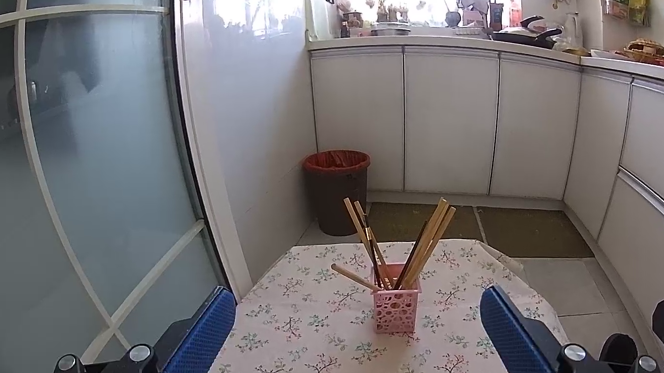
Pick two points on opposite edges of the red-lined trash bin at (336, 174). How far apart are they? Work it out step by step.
True span ~ 36.4 cm
Edges: (336, 150), (336, 235)
Span in the image = 235 - 150 = 85 px
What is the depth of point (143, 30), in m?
0.28
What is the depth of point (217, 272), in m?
0.52
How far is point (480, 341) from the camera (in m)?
0.44
